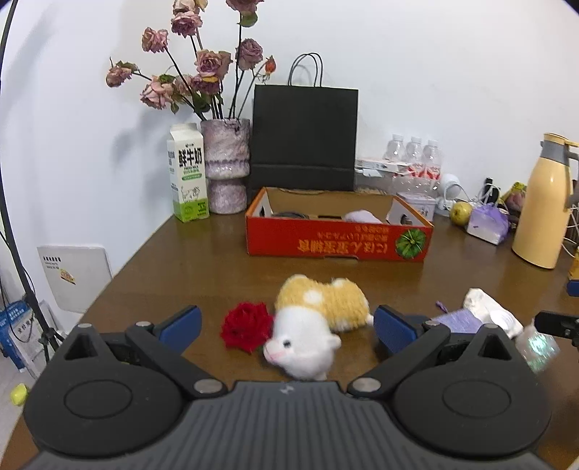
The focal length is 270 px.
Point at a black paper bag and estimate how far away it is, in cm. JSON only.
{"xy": [304, 135], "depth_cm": 60.7}
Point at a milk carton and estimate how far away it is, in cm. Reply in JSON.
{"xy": [188, 177], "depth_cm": 58.4}
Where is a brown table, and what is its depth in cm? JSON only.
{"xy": [202, 260], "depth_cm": 44.5}
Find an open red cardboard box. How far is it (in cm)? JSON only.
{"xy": [338, 238], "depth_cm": 44.1}
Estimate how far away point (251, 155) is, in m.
0.622
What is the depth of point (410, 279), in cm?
39.9
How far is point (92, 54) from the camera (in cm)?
54.3
